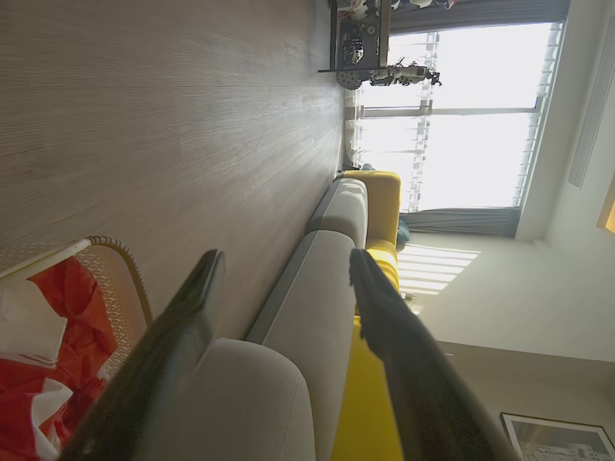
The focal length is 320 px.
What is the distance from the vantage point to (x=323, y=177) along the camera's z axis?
2676 millimetres

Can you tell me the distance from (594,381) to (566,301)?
2.598 ft

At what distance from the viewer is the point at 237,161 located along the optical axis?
1.036m

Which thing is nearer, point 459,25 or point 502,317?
point 502,317

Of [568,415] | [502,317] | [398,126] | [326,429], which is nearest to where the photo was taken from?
[326,429]

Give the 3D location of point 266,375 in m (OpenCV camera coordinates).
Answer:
(-0.088, 0.304, 0.656)

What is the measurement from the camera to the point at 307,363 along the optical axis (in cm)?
101.0

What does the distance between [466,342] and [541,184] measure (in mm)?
2624

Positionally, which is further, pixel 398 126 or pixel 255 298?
pixel 398 126

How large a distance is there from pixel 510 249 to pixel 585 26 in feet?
8.377

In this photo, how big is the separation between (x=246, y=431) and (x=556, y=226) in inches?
183.97

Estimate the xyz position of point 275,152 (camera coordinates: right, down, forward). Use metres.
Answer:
(-0.151, -0.360, 1.418)

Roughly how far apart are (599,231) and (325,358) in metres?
3.653

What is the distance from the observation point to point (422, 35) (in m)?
3.504

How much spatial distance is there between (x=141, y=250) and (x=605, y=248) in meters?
4.134

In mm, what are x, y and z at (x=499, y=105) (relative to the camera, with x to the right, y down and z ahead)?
(2282, -1487, 3709)

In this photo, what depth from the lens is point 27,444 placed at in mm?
283

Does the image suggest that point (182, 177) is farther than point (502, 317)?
No

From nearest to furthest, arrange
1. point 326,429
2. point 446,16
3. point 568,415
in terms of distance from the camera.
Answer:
1. point 326,429
2. point 568,415
3. point 446,16

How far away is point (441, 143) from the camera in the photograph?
396.2 cm

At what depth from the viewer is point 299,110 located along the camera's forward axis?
1783 millimetres

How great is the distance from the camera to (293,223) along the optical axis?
5.889 ft

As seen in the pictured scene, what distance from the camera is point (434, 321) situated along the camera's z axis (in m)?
2.638
